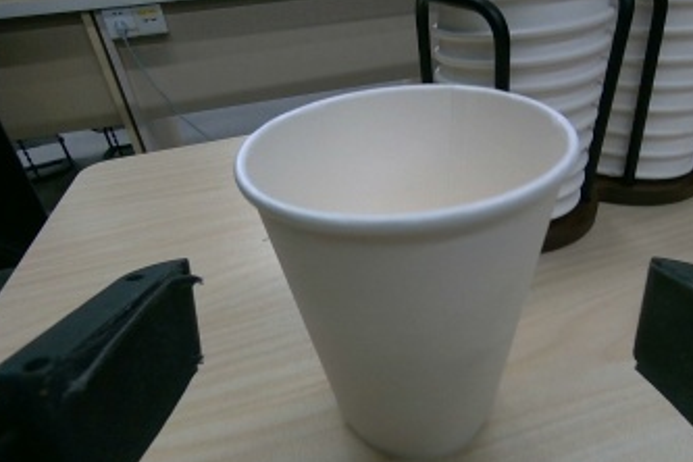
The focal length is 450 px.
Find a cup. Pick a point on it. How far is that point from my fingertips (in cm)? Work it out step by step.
Where the fingertips would meet: at (419, 269), depth ≈ 11.4 cm
Cup: at (413, 261), depth ≈ 9.5 cm
Forward = object depth - fingertip depth = 9.5 - 11.4 = -1.9 cm
Right of the fingertips ≈ -0.3 cm
Down from the fingertips ≈ -0.3 cm
Distance = √(forward² + right² + down²) = √((-1.9)² + (-0.3)² + (-0.3)²) = 1.9 cm
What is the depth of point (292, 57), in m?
1.462
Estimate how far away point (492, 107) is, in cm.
14.3
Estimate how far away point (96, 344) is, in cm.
6.2
